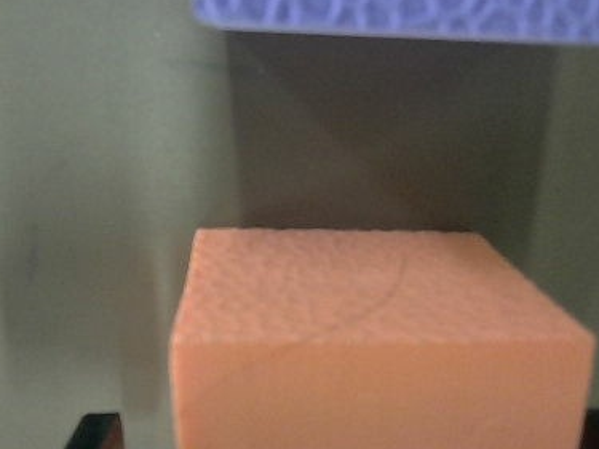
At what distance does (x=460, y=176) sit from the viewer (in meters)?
0.151

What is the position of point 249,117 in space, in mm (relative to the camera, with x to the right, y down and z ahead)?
(-10, -21, 146)

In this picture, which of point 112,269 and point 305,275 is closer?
point 305,275

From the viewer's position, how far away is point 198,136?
0.147m

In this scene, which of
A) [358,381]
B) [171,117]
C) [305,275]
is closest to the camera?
[358,381]

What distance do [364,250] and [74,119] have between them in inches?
2.44

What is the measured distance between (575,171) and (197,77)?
0.257 feet

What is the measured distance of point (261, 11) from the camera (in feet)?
0.269

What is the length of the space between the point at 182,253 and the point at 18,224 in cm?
3.3

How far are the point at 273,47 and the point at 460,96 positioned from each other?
0.038 metres

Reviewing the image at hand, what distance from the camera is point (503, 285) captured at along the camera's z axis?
0.125 metres

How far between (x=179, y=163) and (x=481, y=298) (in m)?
0.065

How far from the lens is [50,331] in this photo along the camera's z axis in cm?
15.3

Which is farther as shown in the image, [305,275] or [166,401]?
[166,401]

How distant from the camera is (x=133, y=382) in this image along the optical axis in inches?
6.17

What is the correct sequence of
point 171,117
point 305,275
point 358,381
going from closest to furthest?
point 358,381, point 305,275, point 171,117

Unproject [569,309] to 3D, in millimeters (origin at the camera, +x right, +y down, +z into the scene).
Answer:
(57, 18, 159)

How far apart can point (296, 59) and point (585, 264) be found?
0.074 m

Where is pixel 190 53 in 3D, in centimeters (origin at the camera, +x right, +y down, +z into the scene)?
(-2.1, -3.3, 14.3)

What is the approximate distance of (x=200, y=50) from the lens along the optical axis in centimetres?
14.3

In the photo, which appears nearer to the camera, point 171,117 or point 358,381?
point 358,381

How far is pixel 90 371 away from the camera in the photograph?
0.511ft

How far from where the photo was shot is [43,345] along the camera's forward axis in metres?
0.154
